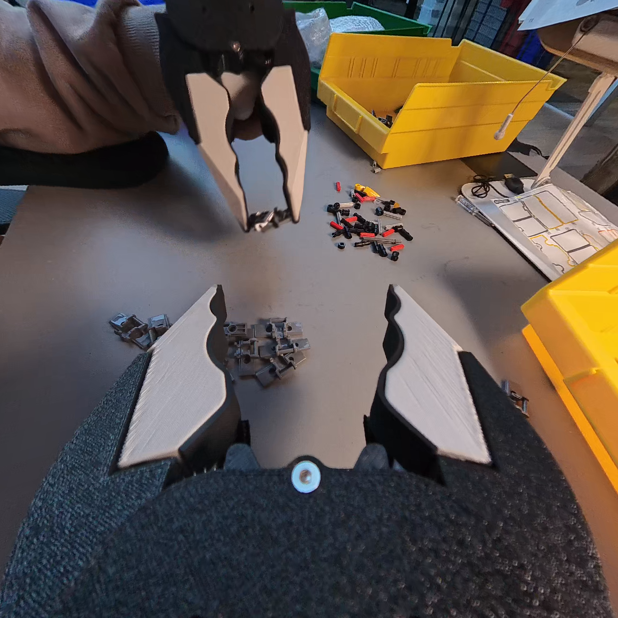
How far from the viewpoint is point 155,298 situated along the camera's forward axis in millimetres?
215

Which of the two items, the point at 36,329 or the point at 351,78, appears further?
the point at 351,78

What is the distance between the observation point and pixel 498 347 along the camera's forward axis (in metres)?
0.22

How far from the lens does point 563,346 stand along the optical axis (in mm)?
183

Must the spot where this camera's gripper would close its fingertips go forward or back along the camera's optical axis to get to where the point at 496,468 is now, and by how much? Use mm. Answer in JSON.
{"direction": "back", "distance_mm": 96}

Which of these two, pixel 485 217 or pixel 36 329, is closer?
pixel 36 329

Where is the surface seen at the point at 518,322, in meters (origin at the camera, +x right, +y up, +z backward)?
(0.195, -0.012, -0.242)

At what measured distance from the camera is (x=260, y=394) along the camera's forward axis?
0.591 feet

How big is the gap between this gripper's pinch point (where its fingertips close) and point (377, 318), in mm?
99

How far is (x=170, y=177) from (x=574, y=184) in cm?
60.4

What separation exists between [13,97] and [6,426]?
0.29 m

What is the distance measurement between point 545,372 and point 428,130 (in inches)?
12.76

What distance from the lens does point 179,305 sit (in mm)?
213

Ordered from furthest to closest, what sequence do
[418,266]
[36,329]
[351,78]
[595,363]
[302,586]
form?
[351,78], [418,266], [36,329], [595,363], [302,586]

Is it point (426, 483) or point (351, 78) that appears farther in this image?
point (351, 78)

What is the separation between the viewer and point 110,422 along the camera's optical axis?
0.07m

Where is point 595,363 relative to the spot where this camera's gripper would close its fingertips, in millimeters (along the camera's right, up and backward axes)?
(181, -49, -11)

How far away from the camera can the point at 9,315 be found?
19.2 centimetres

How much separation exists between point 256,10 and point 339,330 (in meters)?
0.22

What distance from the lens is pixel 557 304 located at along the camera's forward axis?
0.19 m

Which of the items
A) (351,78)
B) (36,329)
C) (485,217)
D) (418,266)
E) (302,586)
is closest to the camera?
(302,586)

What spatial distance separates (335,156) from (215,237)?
240mm

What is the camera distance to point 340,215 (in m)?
0.30

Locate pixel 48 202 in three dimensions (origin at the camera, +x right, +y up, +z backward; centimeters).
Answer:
(-26.6, 10.8, -26.4)

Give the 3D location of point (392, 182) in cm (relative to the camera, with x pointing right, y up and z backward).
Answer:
(11.7, 17.8, -36.3)

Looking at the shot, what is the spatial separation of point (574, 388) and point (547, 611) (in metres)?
0.20

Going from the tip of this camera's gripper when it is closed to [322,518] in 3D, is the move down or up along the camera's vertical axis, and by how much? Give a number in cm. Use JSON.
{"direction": "down", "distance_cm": 5.2}
